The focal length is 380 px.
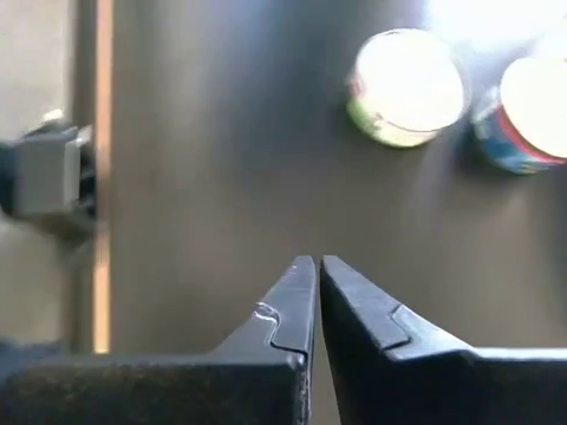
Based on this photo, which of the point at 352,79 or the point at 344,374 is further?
the point at 352,79

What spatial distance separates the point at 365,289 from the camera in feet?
0.27

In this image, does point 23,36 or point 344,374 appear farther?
point 23,36

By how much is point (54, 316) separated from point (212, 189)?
0.12 meters

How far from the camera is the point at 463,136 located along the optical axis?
0.32m

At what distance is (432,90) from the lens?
0.28 metres

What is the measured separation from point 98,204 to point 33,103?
3.33 inches

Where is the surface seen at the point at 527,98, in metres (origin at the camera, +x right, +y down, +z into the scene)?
(0.185, -0.087, 0.285)

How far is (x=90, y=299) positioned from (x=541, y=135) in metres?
0.33

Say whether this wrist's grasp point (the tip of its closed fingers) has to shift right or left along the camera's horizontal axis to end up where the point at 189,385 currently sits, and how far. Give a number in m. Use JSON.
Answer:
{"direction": "left", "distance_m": 0.020}

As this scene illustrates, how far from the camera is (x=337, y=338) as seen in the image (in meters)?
0.09

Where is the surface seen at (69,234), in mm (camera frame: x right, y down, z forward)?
(-125, 13, 223)

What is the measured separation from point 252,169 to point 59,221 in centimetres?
12.3

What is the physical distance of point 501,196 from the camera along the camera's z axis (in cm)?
30.4

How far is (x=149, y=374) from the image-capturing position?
3.3 centimetres

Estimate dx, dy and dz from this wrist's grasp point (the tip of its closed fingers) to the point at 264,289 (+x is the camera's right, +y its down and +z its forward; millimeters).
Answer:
(-24, 31, 138)

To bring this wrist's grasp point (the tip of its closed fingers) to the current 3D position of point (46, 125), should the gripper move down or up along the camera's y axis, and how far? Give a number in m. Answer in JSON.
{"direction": "up", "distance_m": 0.065}

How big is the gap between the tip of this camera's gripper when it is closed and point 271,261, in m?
0.15

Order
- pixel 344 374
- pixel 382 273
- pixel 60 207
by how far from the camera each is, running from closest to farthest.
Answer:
1. pixel 344 374
2. pixel 60 207
3. pixel 382 273

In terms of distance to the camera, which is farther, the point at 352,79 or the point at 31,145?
the point at 352,79

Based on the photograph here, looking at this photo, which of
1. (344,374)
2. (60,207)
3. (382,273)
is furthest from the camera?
(382,273)

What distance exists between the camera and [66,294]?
223mm

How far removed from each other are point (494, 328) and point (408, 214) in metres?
0.10

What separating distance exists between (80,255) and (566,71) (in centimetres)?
38.5

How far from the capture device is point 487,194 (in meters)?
0.30

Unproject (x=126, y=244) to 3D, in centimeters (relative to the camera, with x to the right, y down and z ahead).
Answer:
(-9.7, 2.0, 23.9)

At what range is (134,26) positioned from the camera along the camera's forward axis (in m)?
0.29
